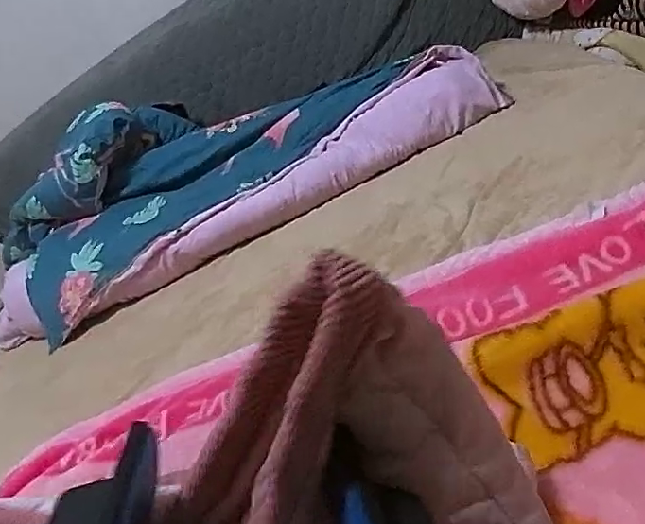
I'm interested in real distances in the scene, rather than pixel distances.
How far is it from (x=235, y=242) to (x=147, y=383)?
423 millimetres

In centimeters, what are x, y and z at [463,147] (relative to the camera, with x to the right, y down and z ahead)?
(26.2, -21.1, 103.6)

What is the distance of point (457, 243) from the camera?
739 millimetres

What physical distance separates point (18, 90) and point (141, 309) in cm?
147.6

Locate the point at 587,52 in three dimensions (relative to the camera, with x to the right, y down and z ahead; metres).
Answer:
(0.593, -0.460, 1.127)

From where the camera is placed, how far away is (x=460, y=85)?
44.09 inches

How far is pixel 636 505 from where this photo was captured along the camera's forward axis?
0.290 metres

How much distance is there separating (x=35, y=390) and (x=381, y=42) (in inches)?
56.58

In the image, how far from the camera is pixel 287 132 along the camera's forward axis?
1.292 m

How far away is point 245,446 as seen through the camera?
0.100 meters

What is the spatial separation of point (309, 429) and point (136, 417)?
68.4 cm

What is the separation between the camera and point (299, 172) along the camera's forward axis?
1202mm

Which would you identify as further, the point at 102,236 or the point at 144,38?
the point at 144,38

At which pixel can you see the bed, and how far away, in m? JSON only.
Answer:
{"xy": [577, 151], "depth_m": 0.764}

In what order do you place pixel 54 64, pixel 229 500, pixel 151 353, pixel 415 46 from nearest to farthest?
1. pixel 229 500
2. pixel 151 353
3. pixel 415 46
4. pixel 54 64

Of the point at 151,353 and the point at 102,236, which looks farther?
the point at 102,236

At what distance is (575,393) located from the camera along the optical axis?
1.319 feet

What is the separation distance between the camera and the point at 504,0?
1.622 meters
